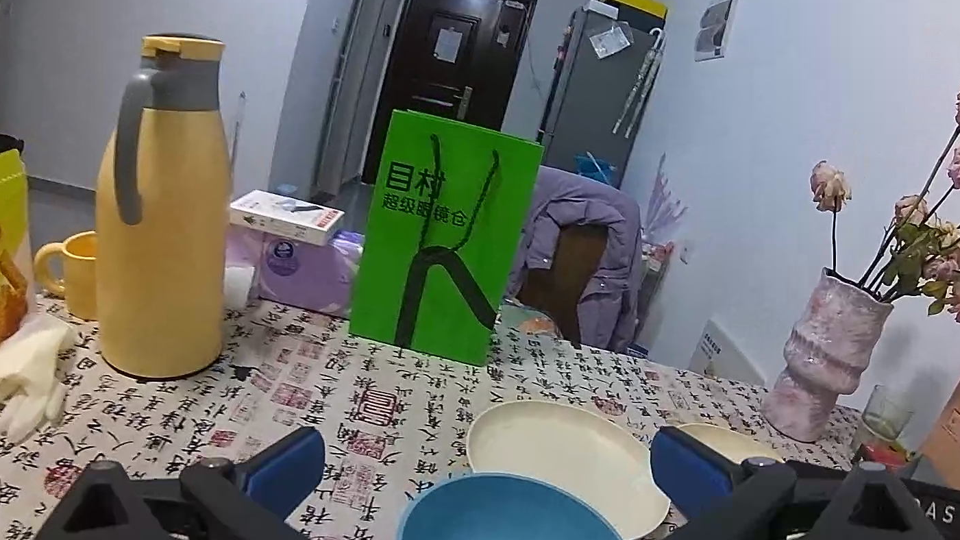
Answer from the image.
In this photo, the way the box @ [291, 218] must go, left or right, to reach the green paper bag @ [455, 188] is right.
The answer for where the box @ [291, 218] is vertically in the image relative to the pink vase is up.
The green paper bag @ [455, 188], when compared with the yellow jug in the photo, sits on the right.
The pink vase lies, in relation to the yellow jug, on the right side of it in the image.
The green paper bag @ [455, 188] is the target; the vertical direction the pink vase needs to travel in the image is up.
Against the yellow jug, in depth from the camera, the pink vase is farther.
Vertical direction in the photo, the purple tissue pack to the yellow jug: up.
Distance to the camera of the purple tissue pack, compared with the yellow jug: farther.
